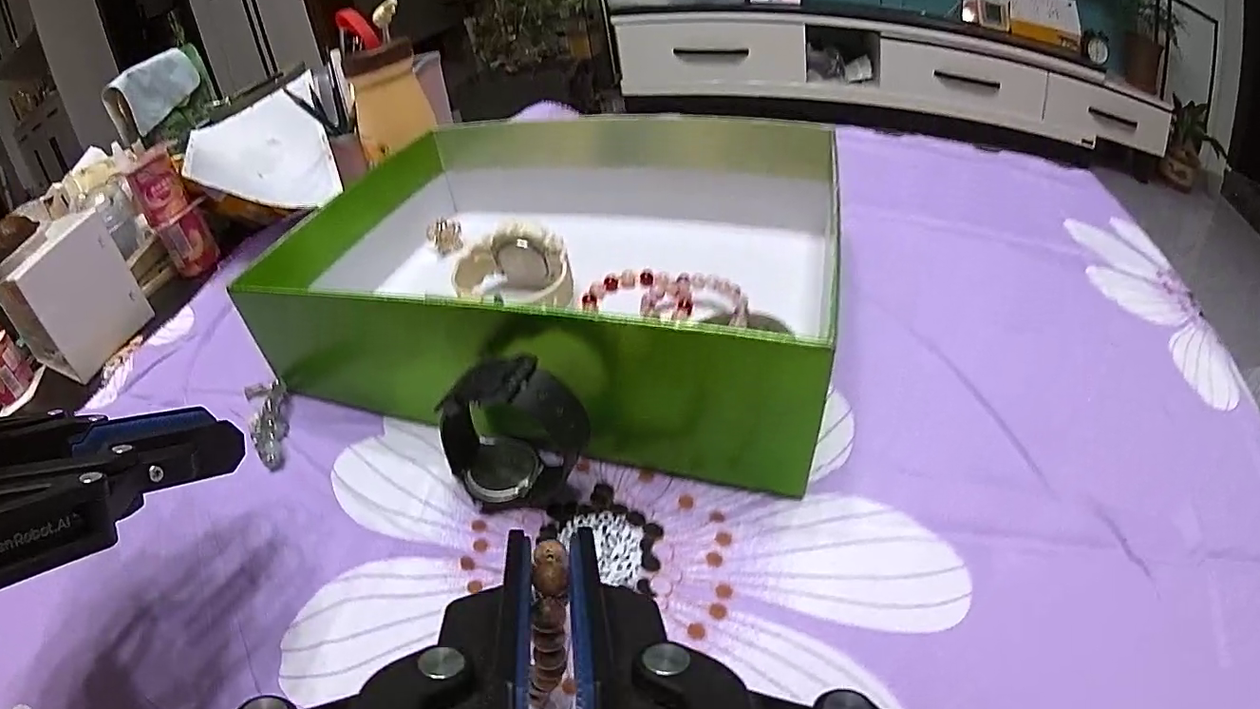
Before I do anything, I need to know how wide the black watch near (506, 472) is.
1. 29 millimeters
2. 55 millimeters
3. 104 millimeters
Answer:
2
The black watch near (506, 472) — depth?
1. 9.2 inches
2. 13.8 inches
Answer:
1
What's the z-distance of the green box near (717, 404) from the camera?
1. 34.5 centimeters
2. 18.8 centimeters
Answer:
2
